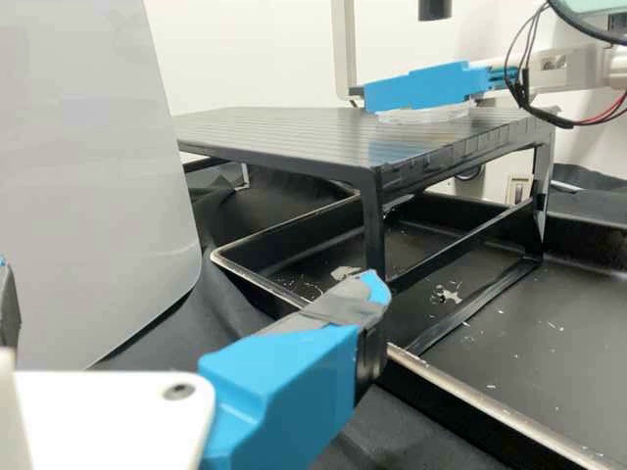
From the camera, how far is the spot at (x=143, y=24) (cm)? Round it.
That's 35 cm.
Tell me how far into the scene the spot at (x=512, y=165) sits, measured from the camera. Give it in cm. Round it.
Approximately 57 cm.
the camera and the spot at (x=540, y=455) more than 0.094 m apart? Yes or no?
yes
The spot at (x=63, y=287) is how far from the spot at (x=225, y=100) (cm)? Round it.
approx 83 cm
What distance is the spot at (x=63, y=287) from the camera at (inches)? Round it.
Somewhere near 12 in.
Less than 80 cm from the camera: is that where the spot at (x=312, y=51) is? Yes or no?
no
